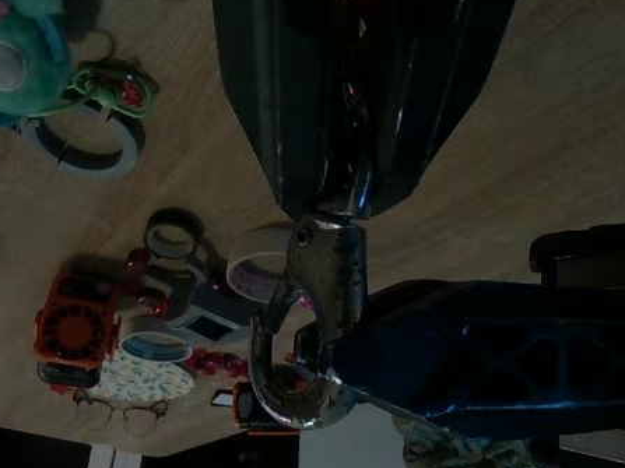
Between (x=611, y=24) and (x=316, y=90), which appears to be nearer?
(x=316, y=90)

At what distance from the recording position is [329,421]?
0.089 meters

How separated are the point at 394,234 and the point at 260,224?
0.351ft

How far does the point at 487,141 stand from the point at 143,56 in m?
0.211

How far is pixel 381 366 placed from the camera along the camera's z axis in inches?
3.40

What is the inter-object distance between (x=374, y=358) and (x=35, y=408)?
88.3cm

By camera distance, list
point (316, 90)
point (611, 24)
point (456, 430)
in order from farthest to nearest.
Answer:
point (611, 24) → point (456, 430) → point (316, 90)

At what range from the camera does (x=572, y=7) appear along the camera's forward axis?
281 millimetres

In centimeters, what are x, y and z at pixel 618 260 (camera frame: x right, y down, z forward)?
(7.4, 0.7, 13.7)

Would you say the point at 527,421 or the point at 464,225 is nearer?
the point at 527,421

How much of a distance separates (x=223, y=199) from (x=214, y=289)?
0.330ft

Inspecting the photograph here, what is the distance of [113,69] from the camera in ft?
1.008

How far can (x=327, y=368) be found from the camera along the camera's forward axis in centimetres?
8.6

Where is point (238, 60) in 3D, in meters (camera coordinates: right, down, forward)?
(-0.009, -0.021, 0.070)

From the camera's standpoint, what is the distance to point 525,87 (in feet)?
1.060

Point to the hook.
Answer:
[294, 390]

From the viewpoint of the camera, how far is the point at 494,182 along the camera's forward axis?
39.2 cm

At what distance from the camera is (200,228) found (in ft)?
1.425
